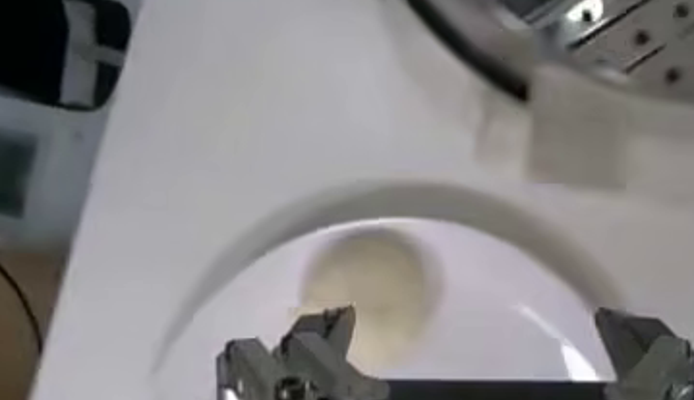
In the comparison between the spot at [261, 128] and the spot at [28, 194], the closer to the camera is the spot at [261, 128].
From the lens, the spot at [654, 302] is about 40 cm away.
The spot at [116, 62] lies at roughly 96 cm from the camera.
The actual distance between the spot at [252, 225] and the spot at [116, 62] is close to 63 cm.
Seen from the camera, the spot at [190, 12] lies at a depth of 44 cm.
